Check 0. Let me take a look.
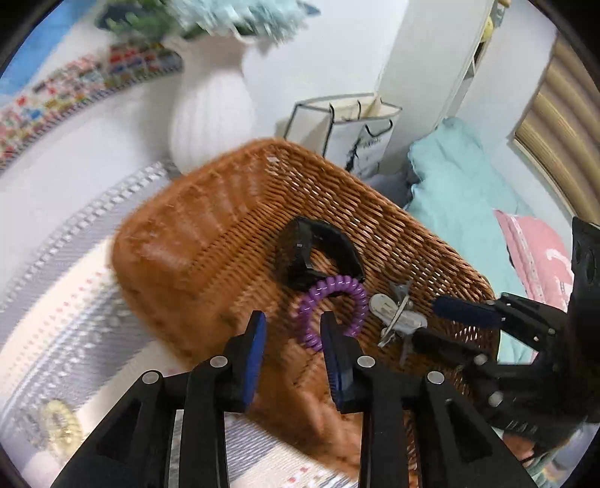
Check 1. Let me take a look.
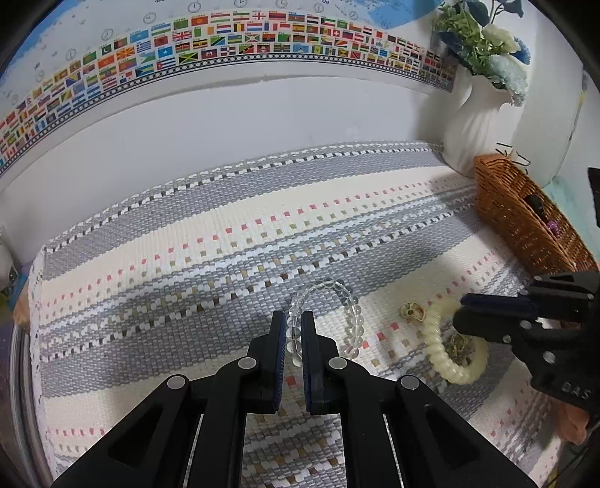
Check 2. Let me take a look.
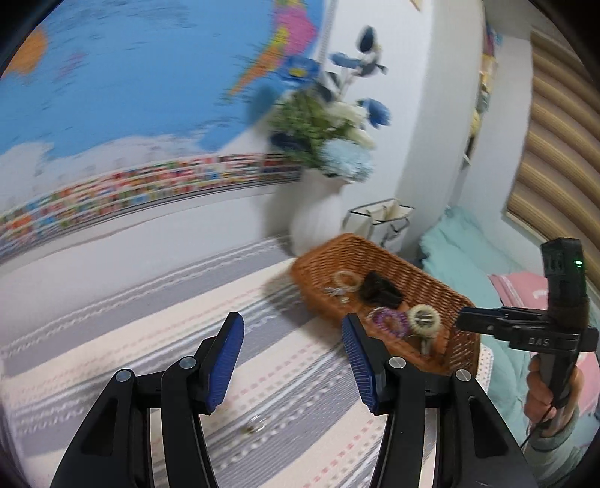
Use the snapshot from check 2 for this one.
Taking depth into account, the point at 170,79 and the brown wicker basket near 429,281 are 48.3 cm apart.
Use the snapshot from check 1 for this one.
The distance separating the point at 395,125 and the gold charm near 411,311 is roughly 28.8 cm.
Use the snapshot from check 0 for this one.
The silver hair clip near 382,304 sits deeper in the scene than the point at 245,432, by 4.5 cm.
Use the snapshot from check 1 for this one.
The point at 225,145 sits 22.0 cm from the camera.
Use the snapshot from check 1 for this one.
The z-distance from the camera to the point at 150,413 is 4.9 cm.
